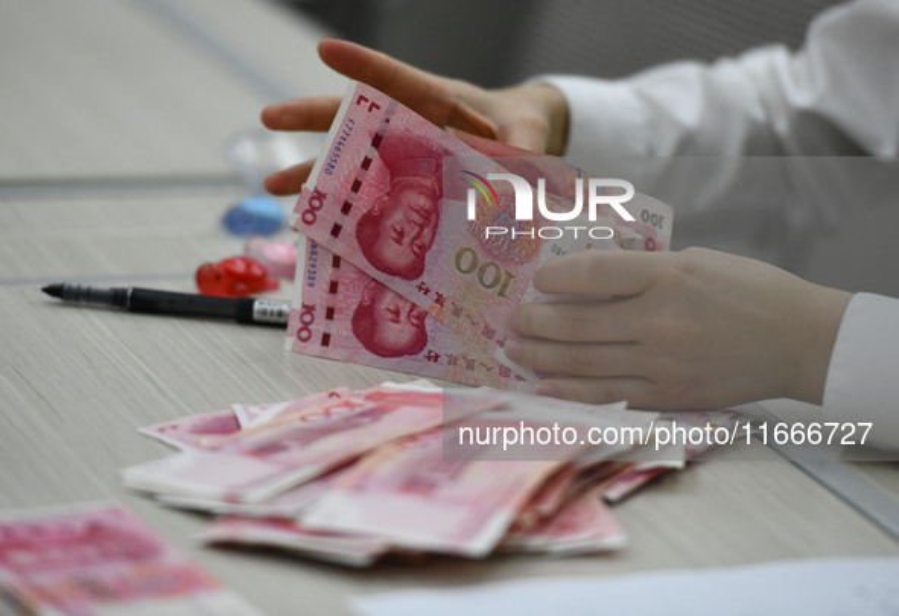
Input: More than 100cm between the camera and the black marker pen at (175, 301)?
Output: no
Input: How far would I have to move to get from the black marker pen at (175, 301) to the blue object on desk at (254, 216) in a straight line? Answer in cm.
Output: About 12.1cm.
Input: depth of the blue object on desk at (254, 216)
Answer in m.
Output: It's roughly 0.770m from the lens.
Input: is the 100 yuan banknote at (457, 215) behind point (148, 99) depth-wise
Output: no
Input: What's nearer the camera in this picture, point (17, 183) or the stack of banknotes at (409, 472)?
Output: The stack of banknotes at (409, 472) is closer.
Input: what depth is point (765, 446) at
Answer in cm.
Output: Point (765, 446) sits about 59.2cm away.
